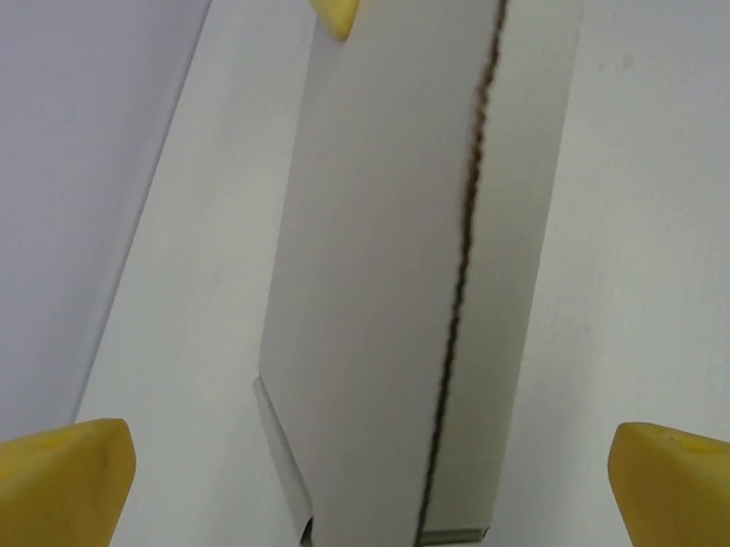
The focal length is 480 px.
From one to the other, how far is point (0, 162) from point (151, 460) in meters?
0.324

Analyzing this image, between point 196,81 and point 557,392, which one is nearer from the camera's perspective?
point 557,392

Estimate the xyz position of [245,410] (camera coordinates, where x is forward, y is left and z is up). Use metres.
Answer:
(0.367, 0.093, -0.106)

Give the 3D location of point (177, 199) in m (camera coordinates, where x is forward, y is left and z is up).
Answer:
(0.491, 0.195, 0.078)

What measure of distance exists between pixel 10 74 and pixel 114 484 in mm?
521

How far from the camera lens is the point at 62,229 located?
1.678ft

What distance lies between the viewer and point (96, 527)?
0.273ft

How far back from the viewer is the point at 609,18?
0.266 meters

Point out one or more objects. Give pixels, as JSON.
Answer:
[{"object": "box", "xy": [378, 280]}]

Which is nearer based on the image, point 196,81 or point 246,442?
point 246,442

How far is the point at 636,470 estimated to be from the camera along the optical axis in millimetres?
85

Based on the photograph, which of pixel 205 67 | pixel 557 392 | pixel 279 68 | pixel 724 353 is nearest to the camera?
pixel 724 353

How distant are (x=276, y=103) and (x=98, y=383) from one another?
1.138 feet

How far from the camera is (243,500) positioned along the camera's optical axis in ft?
1.139

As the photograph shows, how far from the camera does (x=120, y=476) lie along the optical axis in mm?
90

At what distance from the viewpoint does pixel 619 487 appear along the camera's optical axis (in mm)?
90

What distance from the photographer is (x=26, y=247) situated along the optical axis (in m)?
0.489

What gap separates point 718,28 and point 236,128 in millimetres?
377
